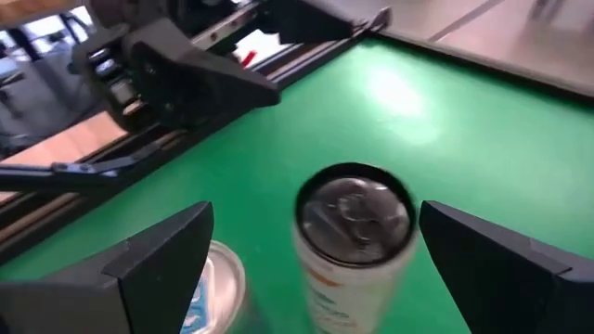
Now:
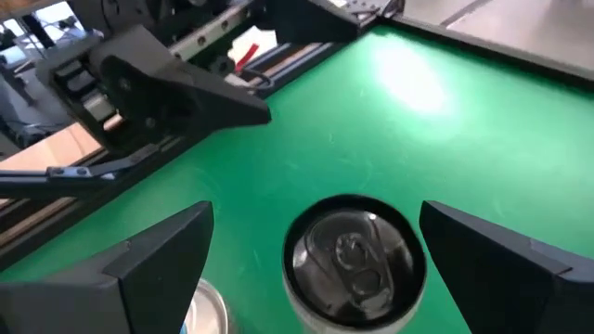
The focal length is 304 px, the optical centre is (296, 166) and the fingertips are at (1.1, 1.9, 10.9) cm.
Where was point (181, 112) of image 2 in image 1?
[198, 97]
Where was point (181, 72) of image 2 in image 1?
[201, 59]
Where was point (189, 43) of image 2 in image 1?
[204, 37]
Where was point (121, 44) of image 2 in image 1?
[149, 33]
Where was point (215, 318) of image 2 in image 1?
[233, 278]
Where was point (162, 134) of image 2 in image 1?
[176, 121]
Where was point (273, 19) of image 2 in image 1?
[276, 22]
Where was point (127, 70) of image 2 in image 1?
[153, 55]
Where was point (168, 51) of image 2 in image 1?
[189, 41]
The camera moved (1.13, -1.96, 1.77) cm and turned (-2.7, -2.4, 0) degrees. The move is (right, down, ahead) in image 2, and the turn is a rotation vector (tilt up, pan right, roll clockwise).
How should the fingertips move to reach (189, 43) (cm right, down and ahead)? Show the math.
Match in image 1: (204, 37)
Lens distortion: small
Without the rotation = (204, 37) rotated by (2.7, 2.4, 0) degrees = (216, 21)
Shift in x = 216 - 189 = 27 px
Pixels from centre = 216 - 296 = -80 px
Depth = (focal length × move right - pixels from centre × move ahead) / shift = (304 × 1.13 - (-80) × 1.77) / 27 = (343.52 - (-141.6)) / 27 = 485.12 / 27 = 18.0 cm
Right of the camera = (x - centre x) × depth / focal length = (189 - 296) × 18.0 / 304 = -6.3 cm
Down from the camera = (y - centre y) × depth / focal length = (43 - 166) × 18.0 / 304 = -7.3 cm
Offset = (right, down, depth) - fingertips = (-6.3, -7.3, 18.0) - (1.1, 1.9, 10.9) = (-7.4, -9.2, 7.1) cm
If I closed now, would that point be between the fingertips? no
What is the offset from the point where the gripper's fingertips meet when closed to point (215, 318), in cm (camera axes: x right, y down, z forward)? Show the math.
Match in image 1: (233, 278)
Lens distortion: small
Without the rotation = (233, 278) rotated by (2.7, 2.4, 0) degrees = (247, 261)
Shift in y = 261 - 318 = -57 px
Pixels from centre = 261 - 166 = 95 px
Depth = (focal length × move down - pixels from centre × move ahead) / shift = (304 × (-1.96) - 95 × 1.77) / (-57) = (-595.84 - 168.15) / (-57) = -763.99 / (-57) = 13.4 cm
Right of the camera = (x - centre x) × depth / focal length = (215 - 296) × 13.4 / 304 = -3.6 cm
Down from the camera = (y - centre y) × depth / focal length = (318 - 166) × 13.4 / 304 = 6.7 cm
Offset = (right, down, depth) - fingertips = (-3.6, 6.7, 13.4) - (1.1, 1.9, 10.9) = (-4.7, 4.8, 2.5) cm
If I closed now, would that point be between the fingertips? no
